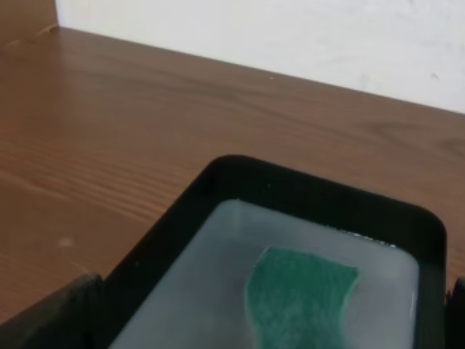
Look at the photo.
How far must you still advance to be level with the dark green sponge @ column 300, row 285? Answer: About 0.136 metres.
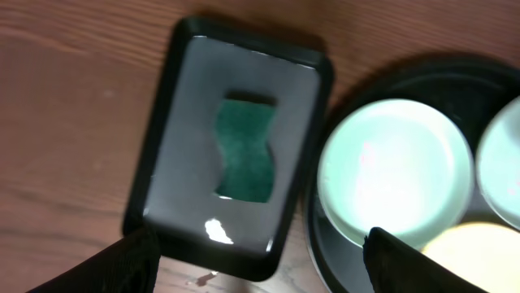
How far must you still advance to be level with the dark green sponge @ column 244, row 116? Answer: About 0.213 metres.
